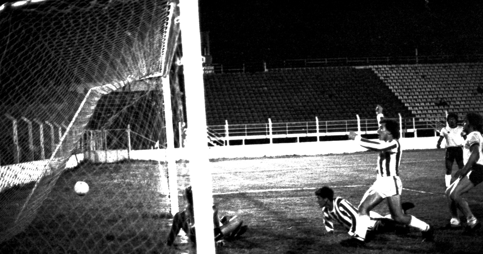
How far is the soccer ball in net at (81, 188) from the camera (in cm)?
868.8
